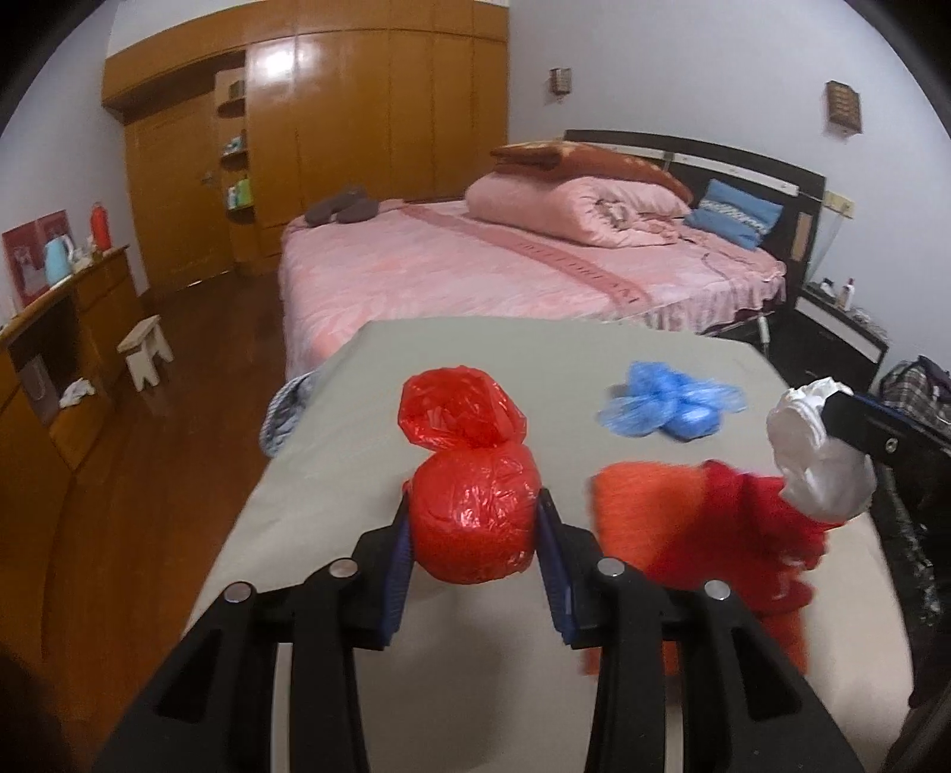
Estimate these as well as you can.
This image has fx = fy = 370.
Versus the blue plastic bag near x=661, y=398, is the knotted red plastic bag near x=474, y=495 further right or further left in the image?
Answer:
left
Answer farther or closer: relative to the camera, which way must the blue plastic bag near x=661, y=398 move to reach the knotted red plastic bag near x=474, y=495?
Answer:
closer
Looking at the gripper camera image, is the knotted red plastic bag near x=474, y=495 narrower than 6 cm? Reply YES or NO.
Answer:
YES
